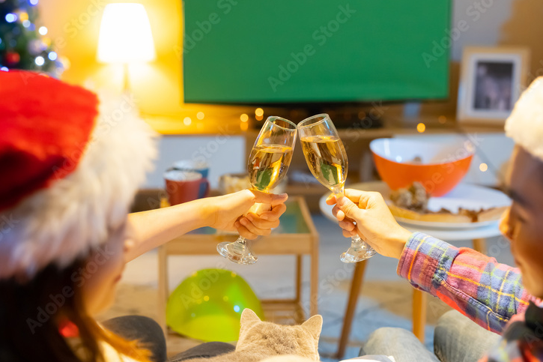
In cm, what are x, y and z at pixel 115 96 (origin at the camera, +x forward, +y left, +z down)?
(81, 21, -11)

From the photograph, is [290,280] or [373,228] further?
[290,280]

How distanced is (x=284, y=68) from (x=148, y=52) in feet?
2.76

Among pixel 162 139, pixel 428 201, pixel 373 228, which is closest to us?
pixel 373 228

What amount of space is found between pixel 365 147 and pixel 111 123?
3.23 metres

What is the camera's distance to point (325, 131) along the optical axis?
1.33m

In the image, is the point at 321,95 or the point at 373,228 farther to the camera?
the point at 321,95

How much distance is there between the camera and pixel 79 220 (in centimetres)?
69

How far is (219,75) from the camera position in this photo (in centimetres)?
382

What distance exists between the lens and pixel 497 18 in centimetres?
413

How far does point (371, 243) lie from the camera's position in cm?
138

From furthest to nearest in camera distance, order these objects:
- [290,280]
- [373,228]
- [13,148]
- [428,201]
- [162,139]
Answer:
1. [162,139]
2. [290,280]
3. [428,201]
4. [373,228]
5. [13,148]

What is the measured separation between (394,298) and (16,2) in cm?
261

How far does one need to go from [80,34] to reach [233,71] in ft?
3.46

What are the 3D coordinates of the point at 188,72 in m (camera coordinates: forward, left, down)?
(3.80, 0.52, -0.68)

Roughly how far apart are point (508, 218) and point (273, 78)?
10.1 feet

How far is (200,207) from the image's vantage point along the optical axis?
142 centimetres

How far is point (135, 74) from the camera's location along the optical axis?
4.05 m

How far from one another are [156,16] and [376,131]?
159cm

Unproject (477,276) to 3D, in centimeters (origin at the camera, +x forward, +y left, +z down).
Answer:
(114, -38, 18)

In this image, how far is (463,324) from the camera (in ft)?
4.25

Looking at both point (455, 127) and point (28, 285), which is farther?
point (455, 127)

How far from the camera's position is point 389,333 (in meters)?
1.33
